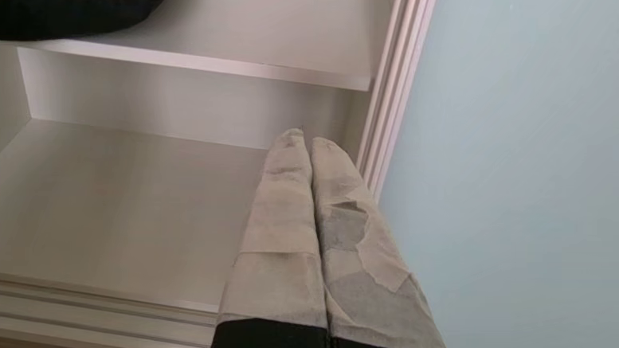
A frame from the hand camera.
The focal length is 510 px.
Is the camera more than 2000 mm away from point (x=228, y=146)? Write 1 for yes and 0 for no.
0
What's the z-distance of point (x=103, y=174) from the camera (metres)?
1.063 m
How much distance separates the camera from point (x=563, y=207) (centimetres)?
56.7 cm
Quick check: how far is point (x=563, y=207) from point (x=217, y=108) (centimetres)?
79.0 cm
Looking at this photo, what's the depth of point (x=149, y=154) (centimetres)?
114.5 cm
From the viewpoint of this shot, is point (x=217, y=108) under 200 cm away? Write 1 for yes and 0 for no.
1
